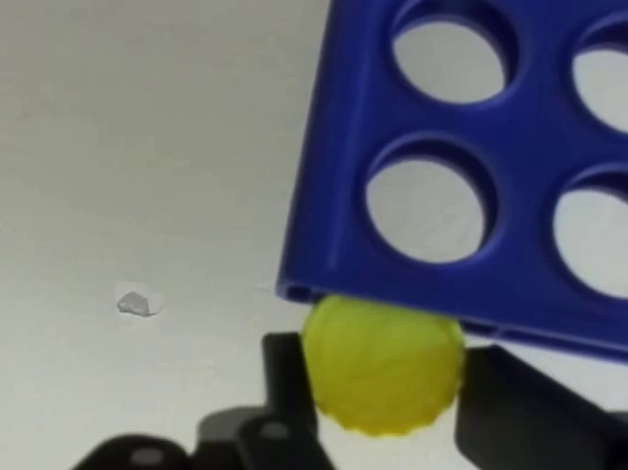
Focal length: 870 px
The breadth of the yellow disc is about 30 mm.
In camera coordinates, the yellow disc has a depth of 161 mm.
